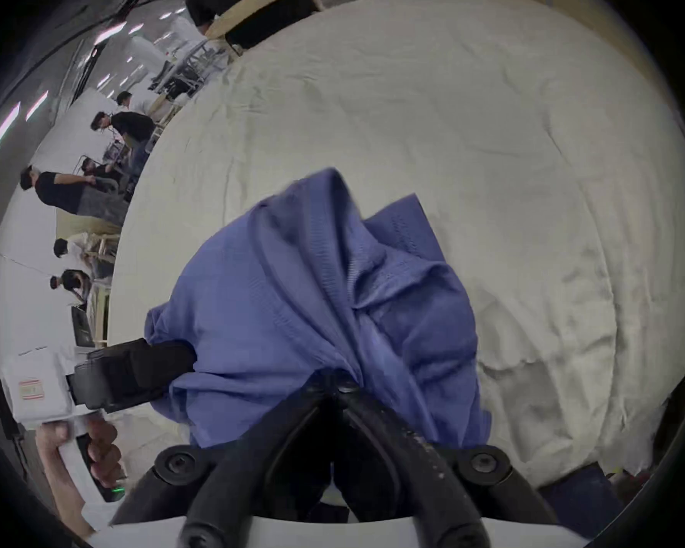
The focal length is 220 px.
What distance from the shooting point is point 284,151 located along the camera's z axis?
18.5cm

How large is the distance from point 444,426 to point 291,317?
0.313ft

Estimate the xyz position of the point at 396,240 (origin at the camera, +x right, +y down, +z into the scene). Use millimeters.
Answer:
(29, -18, 113)

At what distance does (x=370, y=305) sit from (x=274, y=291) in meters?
0.051

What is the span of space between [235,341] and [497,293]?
153mm

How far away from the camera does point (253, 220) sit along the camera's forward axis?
12.2 cm

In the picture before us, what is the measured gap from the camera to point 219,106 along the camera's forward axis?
1.075ft

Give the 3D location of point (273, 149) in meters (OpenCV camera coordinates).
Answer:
(-0.069, -0.129, 0.194)

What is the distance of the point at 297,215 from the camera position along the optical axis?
0.121 metres

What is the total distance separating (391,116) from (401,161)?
5.2 centimetres

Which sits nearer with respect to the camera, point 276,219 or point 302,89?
point 276,219

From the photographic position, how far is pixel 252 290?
11.9 centimetres

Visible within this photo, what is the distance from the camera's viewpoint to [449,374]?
0.299ft

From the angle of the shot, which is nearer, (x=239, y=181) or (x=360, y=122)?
(x=360, y=122)

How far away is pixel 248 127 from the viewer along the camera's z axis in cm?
23.2

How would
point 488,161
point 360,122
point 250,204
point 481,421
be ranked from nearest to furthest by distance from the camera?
point 481,421, point 488,161, point 360,122, point 250,204

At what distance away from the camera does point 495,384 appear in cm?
8.6

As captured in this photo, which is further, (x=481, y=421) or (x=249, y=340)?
(x=249, y=340)

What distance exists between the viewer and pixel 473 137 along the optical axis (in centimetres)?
11.5

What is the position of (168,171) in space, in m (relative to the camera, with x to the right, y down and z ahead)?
(-0.398, -0.238, 0.360)

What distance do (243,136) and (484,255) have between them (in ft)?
0.967

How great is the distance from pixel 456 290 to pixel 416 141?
0.107 m

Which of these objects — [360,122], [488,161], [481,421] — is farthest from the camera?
[360,122]
